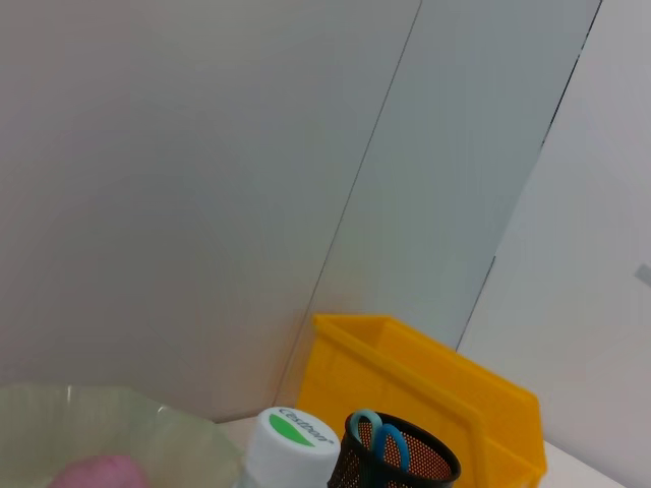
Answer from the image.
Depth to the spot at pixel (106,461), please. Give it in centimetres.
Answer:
roughly 38.0 cm
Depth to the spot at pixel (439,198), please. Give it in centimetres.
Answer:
roughly 75.0 cm
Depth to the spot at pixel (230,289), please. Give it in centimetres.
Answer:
roughly 53.4 cm
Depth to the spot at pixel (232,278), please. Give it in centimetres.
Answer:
roughly 53.1 cm
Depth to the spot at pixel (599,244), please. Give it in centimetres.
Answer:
roughly 86.3 cm
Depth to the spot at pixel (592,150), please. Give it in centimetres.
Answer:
roughly 87.5 cm
